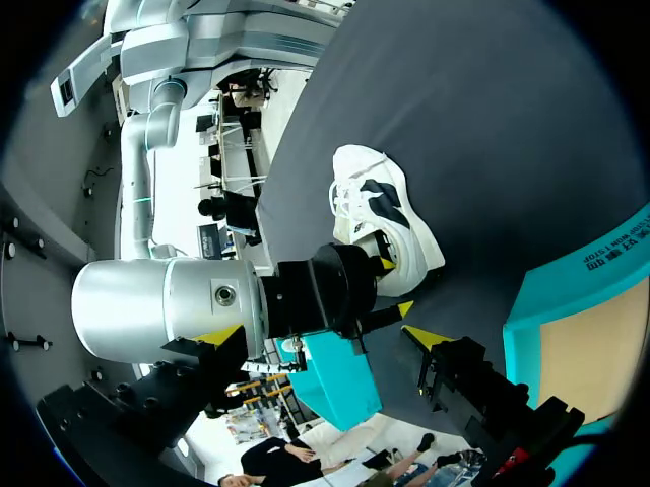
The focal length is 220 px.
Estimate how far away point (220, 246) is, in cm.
306.0
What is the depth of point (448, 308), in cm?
28.8
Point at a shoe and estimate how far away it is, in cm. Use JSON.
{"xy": [369, 198], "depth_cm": 30.4}
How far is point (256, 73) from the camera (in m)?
2.438
